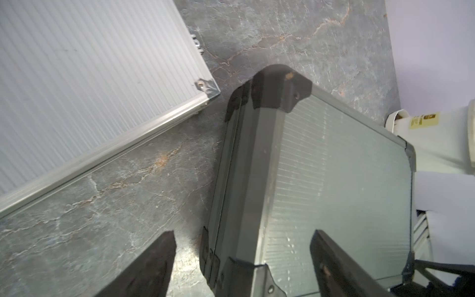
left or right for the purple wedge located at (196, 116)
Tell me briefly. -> I don't see a purple wedge.
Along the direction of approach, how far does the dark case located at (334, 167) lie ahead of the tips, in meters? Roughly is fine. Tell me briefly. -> It's 0.09 metres.
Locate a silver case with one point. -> (77, 77)
